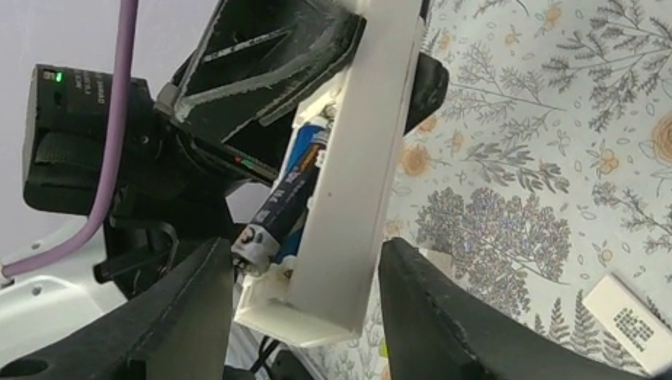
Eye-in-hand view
The camera sees the dark-and-blue battery @ (293, 190) at a depth of 0.162 metres.
Going straight from the remote @ (368, 108) to the dark-and-blue battery @ (293, 190) covers 0.030 metres.
The distance between the lens and the remote @ (368, 108) is 0.168 metres.
The point at (376, 152) and the point at (85, 12) sit about 0.581 metres from each other.
The z-distance from the camera to the point at (376, 152) is 0.164 metres.
